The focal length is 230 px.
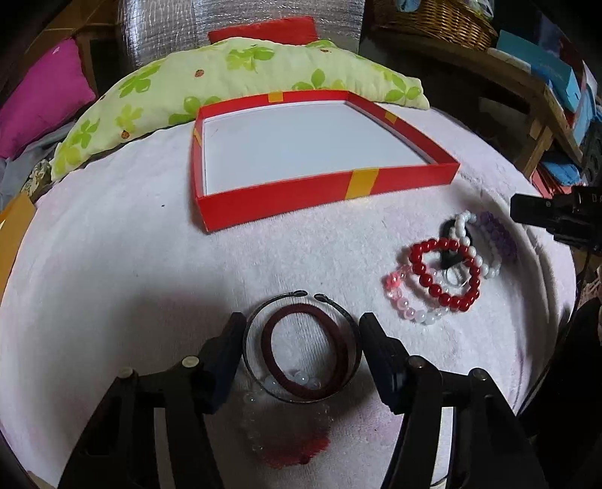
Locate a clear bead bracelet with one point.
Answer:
[263,413]

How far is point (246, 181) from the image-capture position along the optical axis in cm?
19.4

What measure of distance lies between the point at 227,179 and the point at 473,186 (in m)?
0.293

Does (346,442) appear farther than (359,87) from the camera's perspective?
No

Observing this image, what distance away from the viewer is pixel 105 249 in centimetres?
15.1

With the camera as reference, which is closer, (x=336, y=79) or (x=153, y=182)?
(x=153, y=182)

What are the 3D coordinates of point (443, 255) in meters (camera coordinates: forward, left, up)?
(0.154, -0.109, 0.002)

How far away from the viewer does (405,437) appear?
45 millimetres

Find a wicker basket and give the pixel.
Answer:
[436,18]

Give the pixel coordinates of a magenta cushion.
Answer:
[41, 98]

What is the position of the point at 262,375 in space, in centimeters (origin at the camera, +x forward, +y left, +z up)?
(11.1, 2.0, -6.2)

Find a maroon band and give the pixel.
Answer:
(340, 344)

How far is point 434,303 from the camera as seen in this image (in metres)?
0.133

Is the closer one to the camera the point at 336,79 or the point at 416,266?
the point at 416,266

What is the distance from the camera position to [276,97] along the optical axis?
316 mm

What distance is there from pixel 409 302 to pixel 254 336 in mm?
97

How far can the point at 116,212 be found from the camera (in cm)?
17.9

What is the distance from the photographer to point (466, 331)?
0.123m

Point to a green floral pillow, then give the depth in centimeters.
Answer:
(225,82), 30.2 centimeters

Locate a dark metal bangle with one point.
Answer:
(247, 351)

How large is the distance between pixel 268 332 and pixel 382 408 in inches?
3.07

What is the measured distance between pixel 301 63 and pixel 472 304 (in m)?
0.465

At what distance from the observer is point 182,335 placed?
0.119 m
